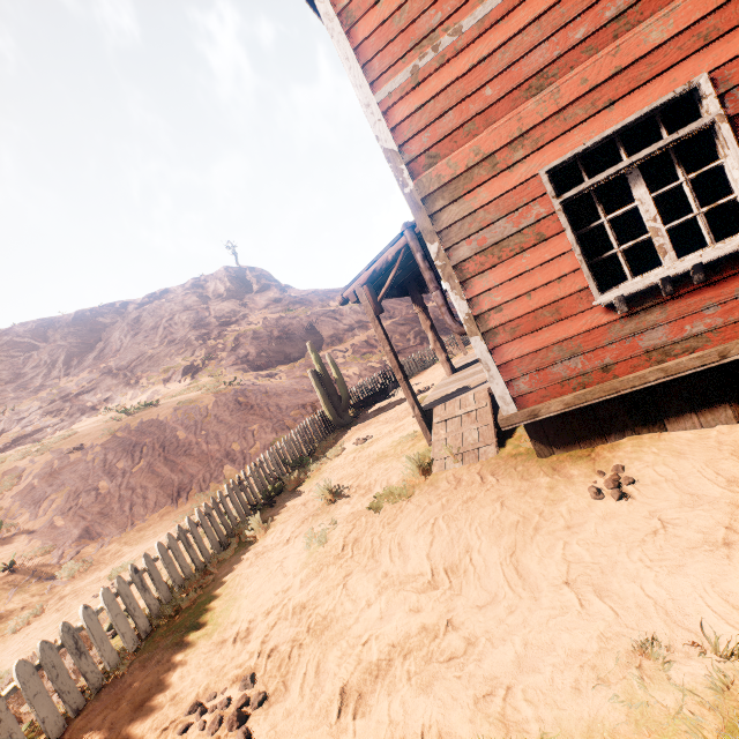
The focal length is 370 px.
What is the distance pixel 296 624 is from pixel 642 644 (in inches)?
126

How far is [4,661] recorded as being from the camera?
6.34m

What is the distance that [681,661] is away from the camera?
211 centimetres

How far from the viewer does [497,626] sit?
113 inches

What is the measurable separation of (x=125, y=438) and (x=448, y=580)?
16.2 m

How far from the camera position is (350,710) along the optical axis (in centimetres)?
275

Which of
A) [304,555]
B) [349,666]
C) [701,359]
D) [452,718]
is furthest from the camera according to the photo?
[304,555]

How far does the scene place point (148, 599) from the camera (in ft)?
16.5

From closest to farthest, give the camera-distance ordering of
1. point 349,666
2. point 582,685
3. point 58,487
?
point 582,685, point 349,666, point 58,487

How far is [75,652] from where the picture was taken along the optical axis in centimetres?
401

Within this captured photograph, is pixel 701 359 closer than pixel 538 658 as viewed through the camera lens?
No

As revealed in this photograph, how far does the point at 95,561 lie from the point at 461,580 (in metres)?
10.8

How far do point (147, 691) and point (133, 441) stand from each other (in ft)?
44.3

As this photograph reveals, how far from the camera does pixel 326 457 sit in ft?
32.0

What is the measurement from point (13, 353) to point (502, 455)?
48570 millimetres

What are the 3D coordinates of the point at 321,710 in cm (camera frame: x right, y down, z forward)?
(-37, 265, 287)

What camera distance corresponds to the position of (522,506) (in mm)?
3969

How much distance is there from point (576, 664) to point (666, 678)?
0.46 meters

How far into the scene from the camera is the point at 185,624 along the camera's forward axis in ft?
15.5

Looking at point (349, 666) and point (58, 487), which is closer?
point (349, 666)

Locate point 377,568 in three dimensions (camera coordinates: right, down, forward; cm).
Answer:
(8, 222, 412)

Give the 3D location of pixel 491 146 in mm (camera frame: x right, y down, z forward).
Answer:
(1292, -2370, 3920)

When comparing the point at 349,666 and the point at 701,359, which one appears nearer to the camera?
the point at 349,666
